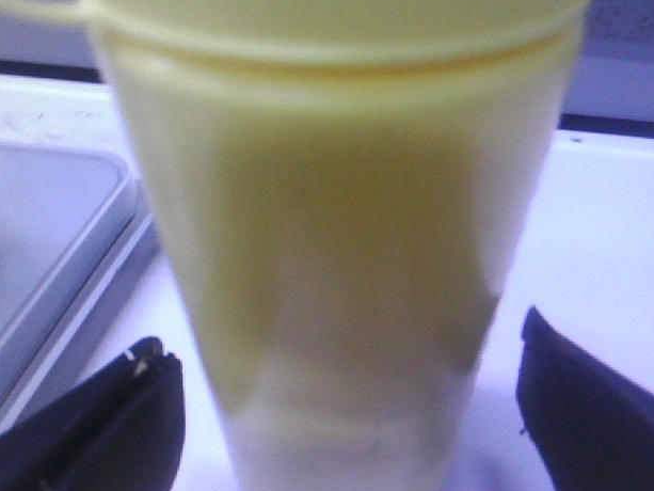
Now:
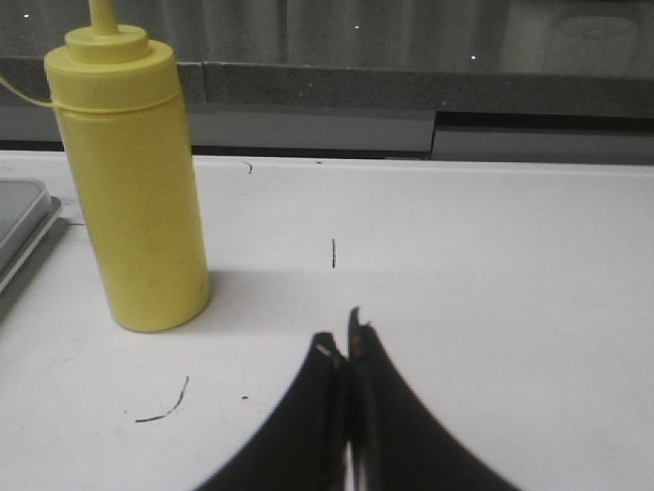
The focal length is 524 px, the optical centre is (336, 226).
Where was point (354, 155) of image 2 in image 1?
[634, 131]
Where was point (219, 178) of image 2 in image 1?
hidden
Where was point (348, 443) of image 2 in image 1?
on the gripper
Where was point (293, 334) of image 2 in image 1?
out of view
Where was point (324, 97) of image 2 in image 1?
[624, 25]
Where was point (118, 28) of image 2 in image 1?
out of view
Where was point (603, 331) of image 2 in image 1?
out of view
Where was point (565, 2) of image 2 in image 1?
out of view
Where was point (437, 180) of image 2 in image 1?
out of view
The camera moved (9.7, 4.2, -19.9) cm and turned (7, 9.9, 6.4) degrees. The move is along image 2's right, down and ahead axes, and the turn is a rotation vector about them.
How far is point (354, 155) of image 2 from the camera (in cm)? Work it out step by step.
Same point in image 1: (634, 131)
Lens distortion: small
Without the rotation = (634, 131) rotated by (-7, -9.9, -6.4) degrees = (513, 176)
Parallax in x = 513 − 354 = 159 px
Pixels from centre = 513 − 336 = 177 px
Depth = (focal length × move right − pixels from centre × move ahead) ÷ parallax = (524 × 9.7 − 177 × (-19.9)) ÷ 159 = (5082.8 − (-3522.3)) ÷ 159 = 8605.1 ÷ 159 = 54.1 cm
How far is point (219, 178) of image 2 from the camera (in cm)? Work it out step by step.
Same point in image 1: hidden, so can't triangulate
Estimated depth ≈ 49.8 cm
